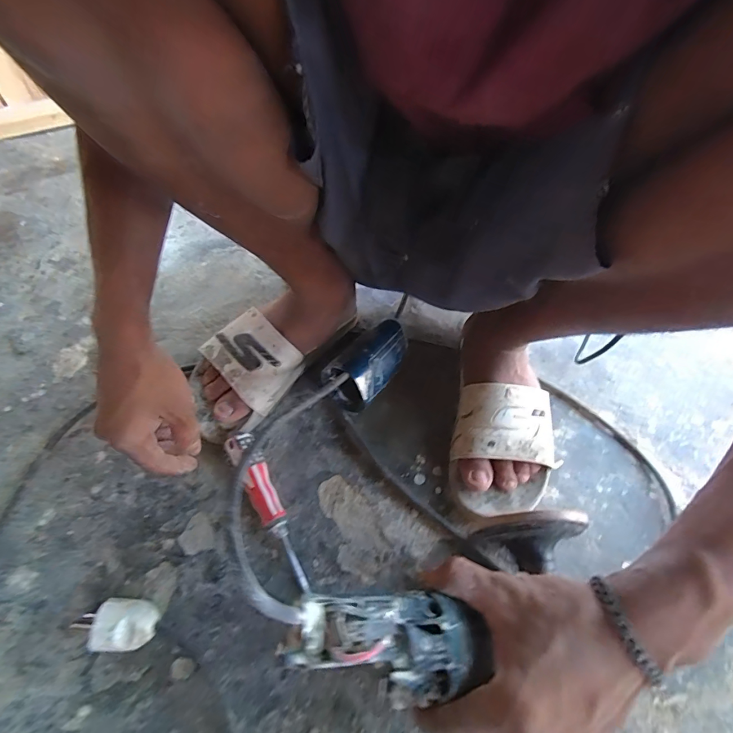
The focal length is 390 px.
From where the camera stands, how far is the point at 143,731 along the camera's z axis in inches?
11.75

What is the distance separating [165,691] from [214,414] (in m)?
0.236

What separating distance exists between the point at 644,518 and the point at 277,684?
0.393m

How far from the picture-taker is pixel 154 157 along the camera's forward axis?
198 mm

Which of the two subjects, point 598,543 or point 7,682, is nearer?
point 7,682

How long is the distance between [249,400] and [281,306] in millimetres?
111

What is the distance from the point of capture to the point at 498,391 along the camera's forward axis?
16.02 inches

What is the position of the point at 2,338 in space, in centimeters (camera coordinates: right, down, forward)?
(-46.1, -3.5, 48.7)

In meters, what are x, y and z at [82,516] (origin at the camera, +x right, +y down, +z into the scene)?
(-0.281, 0.149, 0.382)

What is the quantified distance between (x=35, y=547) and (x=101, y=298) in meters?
0.250

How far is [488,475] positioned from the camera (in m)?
0.396

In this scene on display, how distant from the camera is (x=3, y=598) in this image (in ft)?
1.102

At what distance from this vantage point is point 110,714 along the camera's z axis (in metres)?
0.303

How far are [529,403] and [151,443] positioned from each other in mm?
365

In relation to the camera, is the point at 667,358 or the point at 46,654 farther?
the point at 667,358

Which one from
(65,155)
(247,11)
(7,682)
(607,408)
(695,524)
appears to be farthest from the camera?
(65,155)

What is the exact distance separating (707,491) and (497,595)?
0.463ft

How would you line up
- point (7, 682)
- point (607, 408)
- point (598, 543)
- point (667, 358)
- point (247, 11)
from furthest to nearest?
1. point (667, 358)
2. point (607, 408)
3. point (598, 543)
4. point (7, 682)
5. point (247, 11)

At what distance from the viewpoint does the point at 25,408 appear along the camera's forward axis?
17.31 inches

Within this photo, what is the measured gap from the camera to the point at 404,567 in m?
0.373

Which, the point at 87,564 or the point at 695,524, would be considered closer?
the point at 695,524

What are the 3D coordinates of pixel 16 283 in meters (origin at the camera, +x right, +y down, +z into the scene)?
(-0.491, -0.117, 0.541)

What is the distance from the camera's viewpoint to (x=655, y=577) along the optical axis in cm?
21.0
